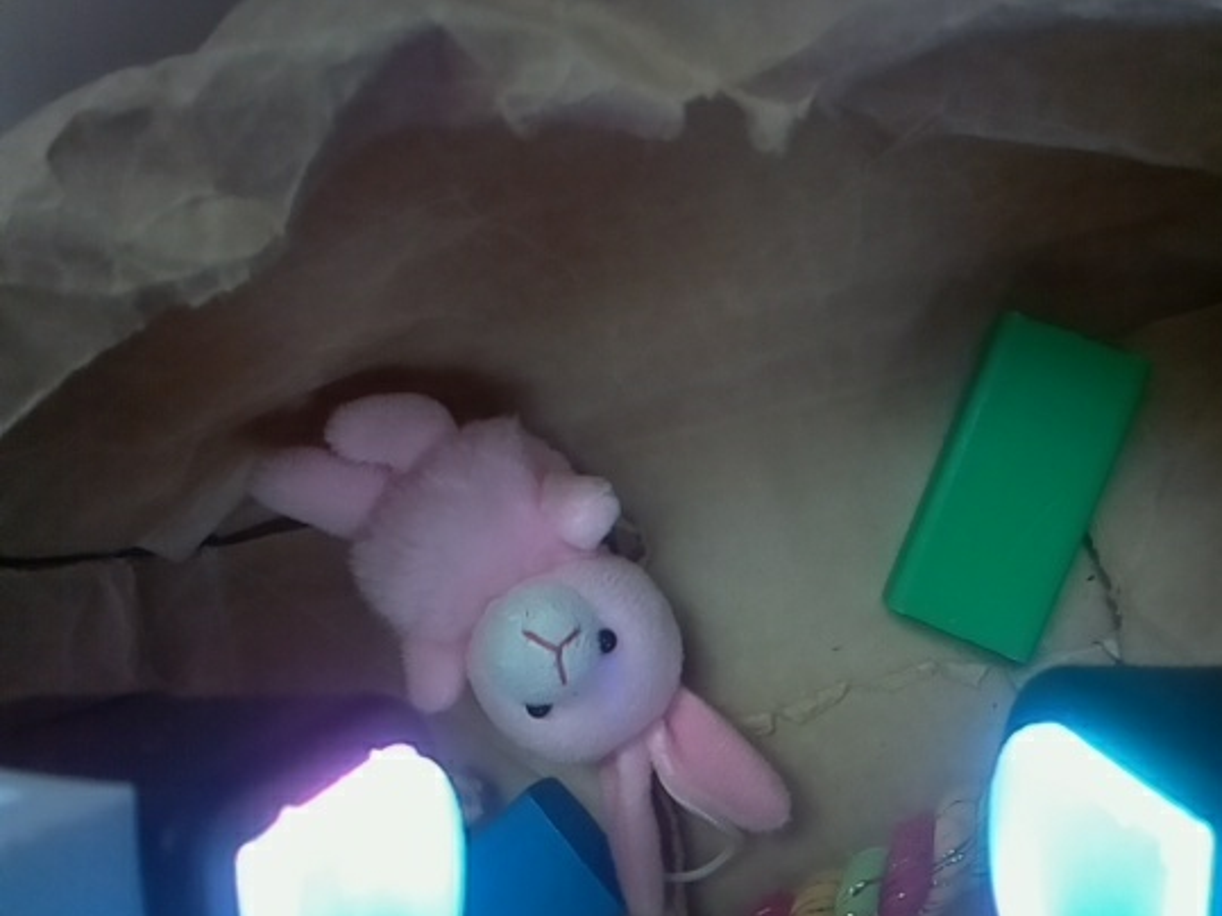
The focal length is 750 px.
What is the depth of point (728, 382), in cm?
15.3
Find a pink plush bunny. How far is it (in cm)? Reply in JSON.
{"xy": [533, 597], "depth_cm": 11.7}
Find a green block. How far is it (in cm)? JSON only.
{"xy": [1021, 479], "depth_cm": 13.4}
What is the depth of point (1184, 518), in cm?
14.5
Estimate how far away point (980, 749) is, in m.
0.147
